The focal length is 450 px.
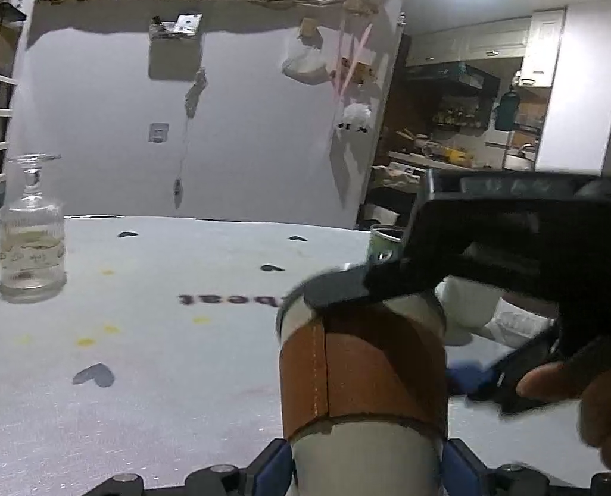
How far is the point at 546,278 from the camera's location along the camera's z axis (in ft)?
0.470

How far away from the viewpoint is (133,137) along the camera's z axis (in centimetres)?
118.9

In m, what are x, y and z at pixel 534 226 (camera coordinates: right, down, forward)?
(0.075, -0.010, 0.134)

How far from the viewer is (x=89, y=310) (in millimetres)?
345

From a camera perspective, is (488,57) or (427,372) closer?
(427,372)

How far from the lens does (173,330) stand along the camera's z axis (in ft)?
1.083

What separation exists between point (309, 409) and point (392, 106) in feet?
12.042

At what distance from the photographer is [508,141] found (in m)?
2.781

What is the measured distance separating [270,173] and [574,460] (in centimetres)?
119.8

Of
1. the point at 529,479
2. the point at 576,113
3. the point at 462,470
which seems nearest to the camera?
the point at 529,479

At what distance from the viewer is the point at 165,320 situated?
346mm

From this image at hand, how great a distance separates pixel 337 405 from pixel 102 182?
1249mm

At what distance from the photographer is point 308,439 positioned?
0.128m

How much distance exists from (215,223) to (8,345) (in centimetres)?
44.6

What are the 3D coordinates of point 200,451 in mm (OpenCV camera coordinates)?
(-56, 99, 204)

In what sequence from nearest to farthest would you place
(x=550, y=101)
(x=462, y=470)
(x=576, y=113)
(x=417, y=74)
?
1. (x=462, y=470)
2. (x=576, y=113)
3. (x=550, y=101)
4. (x=417, y=74)

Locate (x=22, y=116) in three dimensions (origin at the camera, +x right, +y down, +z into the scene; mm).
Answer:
(-819, -426, 1062)

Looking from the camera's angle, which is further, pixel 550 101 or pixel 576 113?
pixel 550 101

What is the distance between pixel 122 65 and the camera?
1118 mm

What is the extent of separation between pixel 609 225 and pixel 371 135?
1.316 meters

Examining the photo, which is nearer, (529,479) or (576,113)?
(529,479)

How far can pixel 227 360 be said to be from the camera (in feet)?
0.982

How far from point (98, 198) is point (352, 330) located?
1239 millimetres
